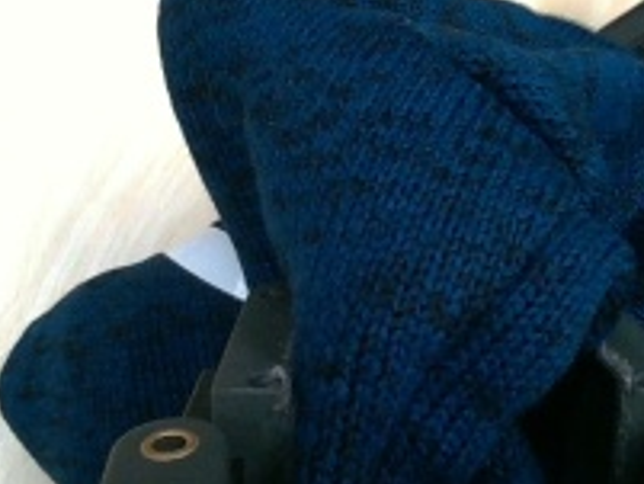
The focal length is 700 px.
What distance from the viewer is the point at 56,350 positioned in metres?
0.138

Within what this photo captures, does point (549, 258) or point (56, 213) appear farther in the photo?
point (56, 213)

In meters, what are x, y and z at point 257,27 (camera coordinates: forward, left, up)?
(0.103, 0.009, 0.031)

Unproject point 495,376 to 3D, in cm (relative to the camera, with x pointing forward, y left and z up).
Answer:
(7.4, -1.9, -1.5)

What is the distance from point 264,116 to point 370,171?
19 mm

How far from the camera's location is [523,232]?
7.9 cm

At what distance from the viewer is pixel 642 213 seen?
10.5cm

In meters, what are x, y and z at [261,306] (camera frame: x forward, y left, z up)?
(0.094, 0.008, -0.009)

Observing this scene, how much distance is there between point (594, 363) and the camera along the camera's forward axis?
78 mm

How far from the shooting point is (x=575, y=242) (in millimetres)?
79

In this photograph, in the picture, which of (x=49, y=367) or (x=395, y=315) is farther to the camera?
(x=49, y=367)

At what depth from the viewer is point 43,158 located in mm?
191

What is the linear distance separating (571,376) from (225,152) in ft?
0.201

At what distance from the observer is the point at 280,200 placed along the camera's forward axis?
9.0 cm

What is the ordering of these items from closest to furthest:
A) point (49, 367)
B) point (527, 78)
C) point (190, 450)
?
point (190, 450) < point (527, 78) < point (49, 367)

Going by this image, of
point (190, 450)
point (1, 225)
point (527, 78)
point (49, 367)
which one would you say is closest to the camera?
point (190, 450)

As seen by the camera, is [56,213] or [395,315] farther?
[56,213]

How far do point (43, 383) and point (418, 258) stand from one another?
0.092 meters

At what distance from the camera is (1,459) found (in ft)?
0.515

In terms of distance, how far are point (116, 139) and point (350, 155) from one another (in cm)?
12.7

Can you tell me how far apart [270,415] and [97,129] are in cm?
14.5

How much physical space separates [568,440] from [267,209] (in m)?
0.049

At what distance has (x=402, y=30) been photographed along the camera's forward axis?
94 millimetres
